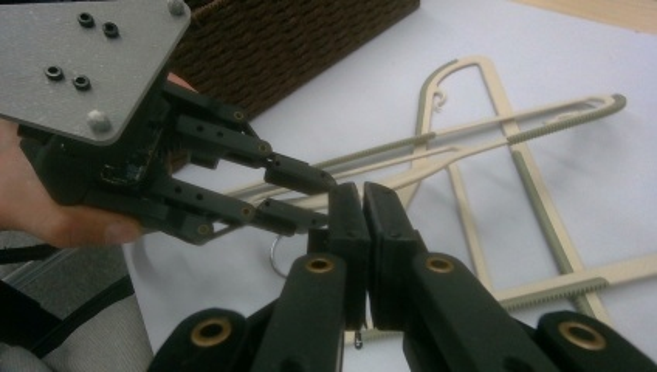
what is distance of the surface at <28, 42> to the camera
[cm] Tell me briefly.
The surface at <28, 42> is at a depth of 10.5 cm.
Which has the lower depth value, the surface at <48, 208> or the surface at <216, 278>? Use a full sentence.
From the camera's viewpoint, the closer of the surface at <48, 208> and the surface at <216, 278> is the surface at <48, 208>.
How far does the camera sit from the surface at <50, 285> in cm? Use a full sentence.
The photo places the surface at <50, 285> at a depth of 112.8 cm.
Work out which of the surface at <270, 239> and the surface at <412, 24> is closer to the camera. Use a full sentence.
Between the surface at <270, 239> and the surface at <412, 24>, the lens is nearest to the surface at <270, 239>.
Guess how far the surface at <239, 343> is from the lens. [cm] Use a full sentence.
The photo places the surface at <239, 343> at a depth of 5.4 cm.
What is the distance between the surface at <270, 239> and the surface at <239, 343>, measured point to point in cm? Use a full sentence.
The vector from the surface at <270, 239> to the surface at <239, 343> has a length of 22.4 cm.
